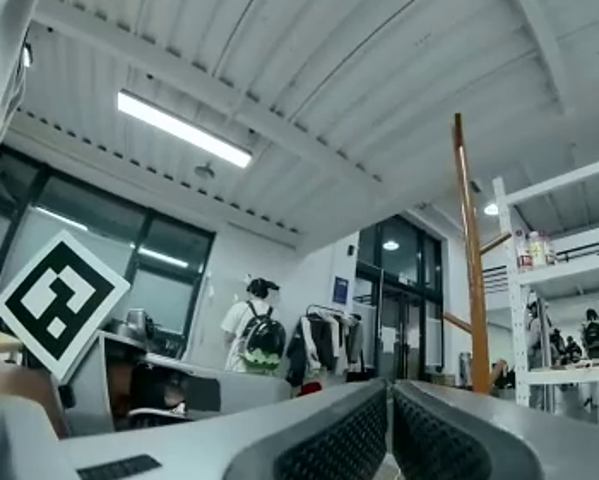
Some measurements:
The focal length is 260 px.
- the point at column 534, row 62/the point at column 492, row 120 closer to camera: the point at column 534, row 62
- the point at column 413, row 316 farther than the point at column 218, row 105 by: 3.40 metres
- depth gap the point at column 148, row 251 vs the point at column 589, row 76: 2.58 metres
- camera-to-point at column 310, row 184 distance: 2.90 metres
